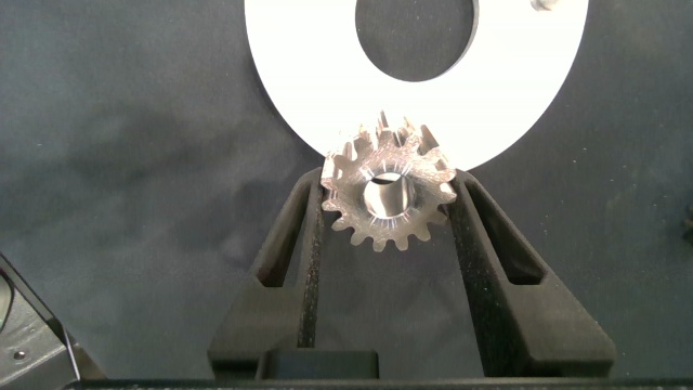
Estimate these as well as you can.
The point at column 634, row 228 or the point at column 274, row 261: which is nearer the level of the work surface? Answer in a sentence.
The one that's lower is the point at column 634, row 228.
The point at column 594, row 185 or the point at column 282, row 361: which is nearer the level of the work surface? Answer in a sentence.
Of the point at column 594, row 185 and the point at column 282, row 361, the point at column 594, row 185 is lower.
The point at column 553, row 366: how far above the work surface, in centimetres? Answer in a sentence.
The point at column 553, row 366 is 11.4 centimeters above the work surface.
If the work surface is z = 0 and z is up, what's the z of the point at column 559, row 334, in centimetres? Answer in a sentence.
Relative to the work surface, the height of the point at column 559, row 334 is 10.9 centimeters.
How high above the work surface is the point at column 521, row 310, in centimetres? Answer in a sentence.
The point at column 521, row 310 is 10.4 centimeters above the work surface.
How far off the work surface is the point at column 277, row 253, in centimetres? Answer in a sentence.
Measured up from the work surface, the point at column 277, row 253 is at 8.6 centimeters.
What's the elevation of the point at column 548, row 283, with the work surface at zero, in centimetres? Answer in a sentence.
Relative to the work surface, the height of the point at column 548, row 283 is 9.8 centimeters.
